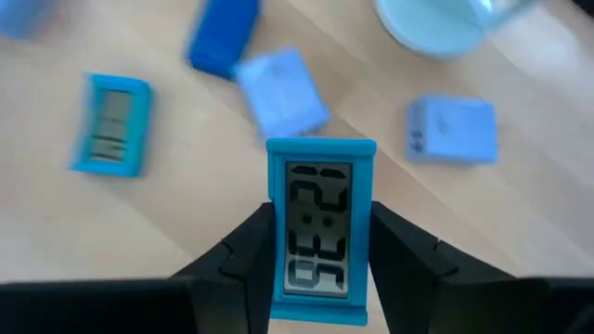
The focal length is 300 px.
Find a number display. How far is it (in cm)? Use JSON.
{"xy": [318, 180], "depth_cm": 9.8}
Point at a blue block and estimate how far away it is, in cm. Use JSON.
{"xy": [450, 122], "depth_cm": 21.0}
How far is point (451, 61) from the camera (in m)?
0.250
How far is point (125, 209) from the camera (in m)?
0.193
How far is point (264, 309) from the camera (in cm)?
7.9
